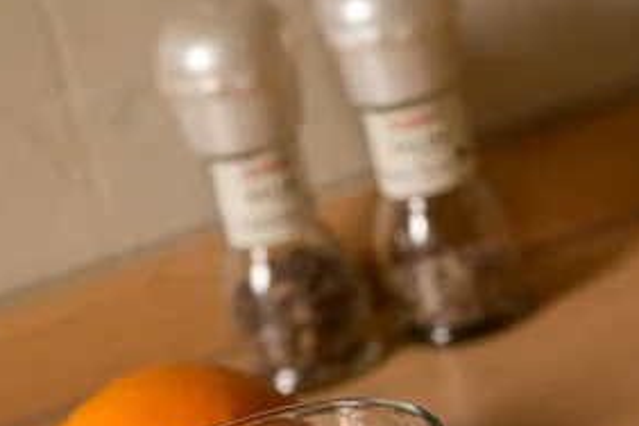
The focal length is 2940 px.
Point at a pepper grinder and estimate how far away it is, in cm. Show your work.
Pixel: (266, 193)
Edge pixels: (207, 3), (320, 384)
Span in the image = sqrt((320 - 207)**2 + (384 - 3)**2) = 397 px
True span ~ 13.6 cm
Distance from the camera = focal length * true span / span in the image = 2940 * 13.6 / 397 = 100.7 cm
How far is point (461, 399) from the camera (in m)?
0.973
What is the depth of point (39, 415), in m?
1.085
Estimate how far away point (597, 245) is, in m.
1.084
